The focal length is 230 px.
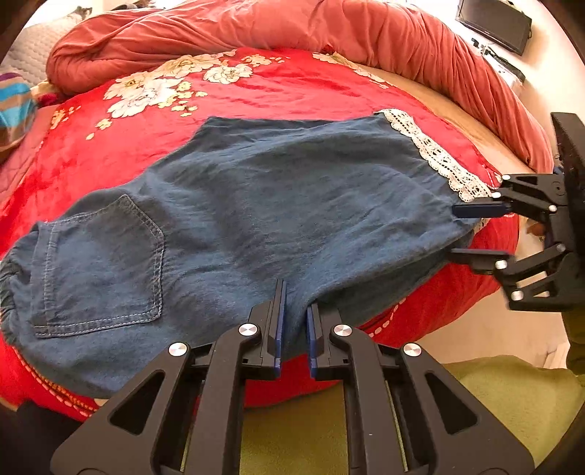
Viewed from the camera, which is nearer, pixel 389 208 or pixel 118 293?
pixel 118 293

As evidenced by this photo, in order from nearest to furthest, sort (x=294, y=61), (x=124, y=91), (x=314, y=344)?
1. (x=314, y=344)
2. (x=124, y=91)
3. (x=294, y=61)

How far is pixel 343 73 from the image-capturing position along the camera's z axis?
42.0cm

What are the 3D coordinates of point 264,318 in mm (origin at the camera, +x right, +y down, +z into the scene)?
(-12, 36, 91)

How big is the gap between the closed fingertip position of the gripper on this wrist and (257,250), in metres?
0.036

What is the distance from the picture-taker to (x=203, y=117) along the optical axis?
0.833 ft

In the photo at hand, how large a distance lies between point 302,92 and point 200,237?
321mm

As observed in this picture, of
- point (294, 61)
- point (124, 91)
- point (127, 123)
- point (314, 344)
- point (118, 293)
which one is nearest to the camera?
point (314, 344)

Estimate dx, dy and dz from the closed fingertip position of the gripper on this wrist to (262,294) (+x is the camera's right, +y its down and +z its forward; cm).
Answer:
(-1.7, 0.2, 0.1)

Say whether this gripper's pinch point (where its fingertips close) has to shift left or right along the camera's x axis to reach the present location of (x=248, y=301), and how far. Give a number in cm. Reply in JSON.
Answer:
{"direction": "left", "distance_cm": 2.5}

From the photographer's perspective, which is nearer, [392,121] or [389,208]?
[389,208]

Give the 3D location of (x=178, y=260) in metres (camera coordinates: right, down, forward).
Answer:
(-0.074, 0.017, 0.134)

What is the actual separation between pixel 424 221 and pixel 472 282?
0.113 m

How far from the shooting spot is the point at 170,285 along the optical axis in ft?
0.407

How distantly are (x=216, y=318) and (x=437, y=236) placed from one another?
0.558 feet

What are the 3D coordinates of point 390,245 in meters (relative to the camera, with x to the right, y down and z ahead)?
(0.067, 0.008, 0.144)

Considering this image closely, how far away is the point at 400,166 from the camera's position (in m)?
0.211

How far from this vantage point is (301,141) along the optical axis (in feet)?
0.635

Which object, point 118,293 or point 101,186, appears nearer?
point 118,293

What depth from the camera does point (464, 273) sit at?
178 mm

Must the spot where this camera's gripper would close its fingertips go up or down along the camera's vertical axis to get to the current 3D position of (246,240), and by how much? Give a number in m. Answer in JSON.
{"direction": "up", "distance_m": 0.030}

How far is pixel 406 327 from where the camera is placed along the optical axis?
153 mm

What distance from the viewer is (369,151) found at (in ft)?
0.686

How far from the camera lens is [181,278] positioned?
0.128 metres

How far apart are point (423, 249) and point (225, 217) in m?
0.144

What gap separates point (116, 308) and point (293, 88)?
408mm

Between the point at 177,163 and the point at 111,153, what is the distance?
13.9 cm
